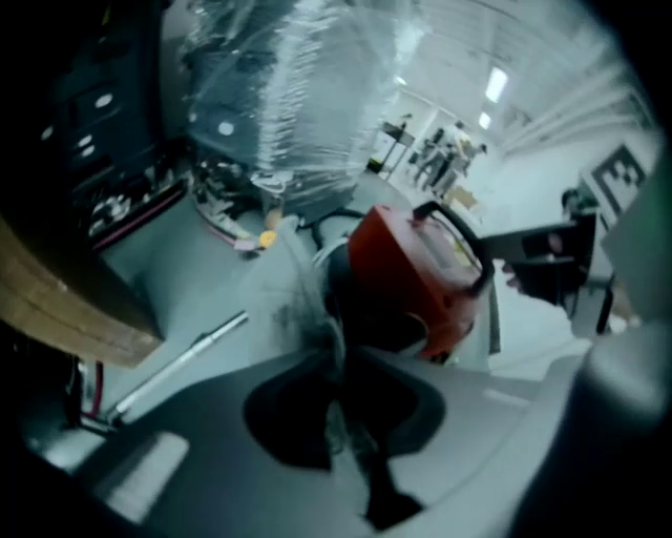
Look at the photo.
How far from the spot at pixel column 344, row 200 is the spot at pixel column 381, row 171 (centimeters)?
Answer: About 121.8 centimeters, straight-line.
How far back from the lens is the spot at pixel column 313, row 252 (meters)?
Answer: Close to 0.650 meters.
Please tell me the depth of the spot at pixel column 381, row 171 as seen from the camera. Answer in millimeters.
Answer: Roughly 1632 millimeters.
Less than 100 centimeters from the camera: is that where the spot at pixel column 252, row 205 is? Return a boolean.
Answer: true
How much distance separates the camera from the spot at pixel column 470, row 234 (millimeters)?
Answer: I'd say 147 millimeters.
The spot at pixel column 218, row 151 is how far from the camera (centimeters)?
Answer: Roughly 33.1 centimeters.
